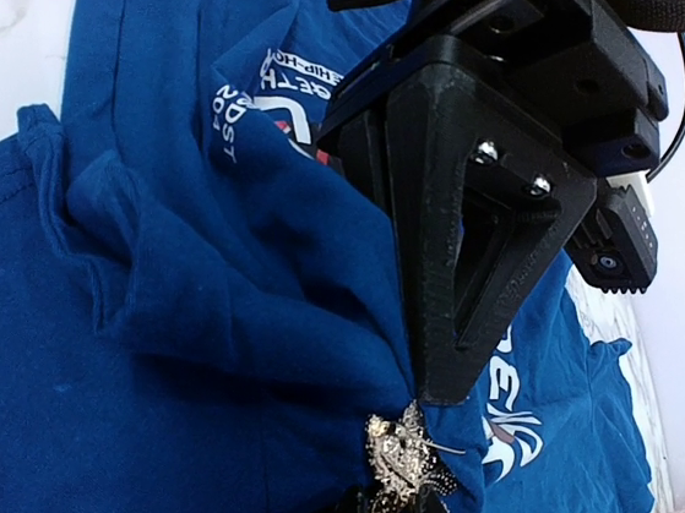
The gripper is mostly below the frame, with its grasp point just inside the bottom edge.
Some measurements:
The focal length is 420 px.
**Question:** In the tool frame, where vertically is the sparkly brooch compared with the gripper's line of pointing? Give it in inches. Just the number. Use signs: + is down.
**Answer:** -0.4

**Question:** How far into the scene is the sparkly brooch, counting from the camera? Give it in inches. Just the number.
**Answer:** 3.7

